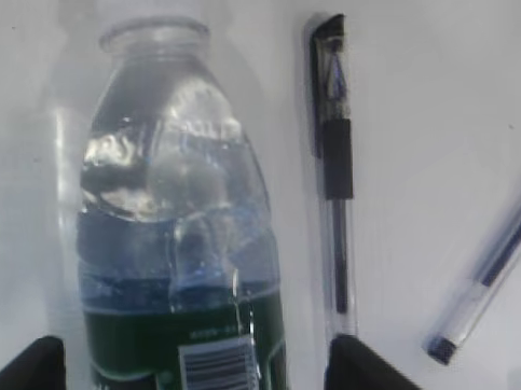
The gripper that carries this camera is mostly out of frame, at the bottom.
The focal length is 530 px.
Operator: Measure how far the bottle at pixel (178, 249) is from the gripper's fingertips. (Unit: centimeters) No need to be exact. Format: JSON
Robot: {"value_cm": 3}
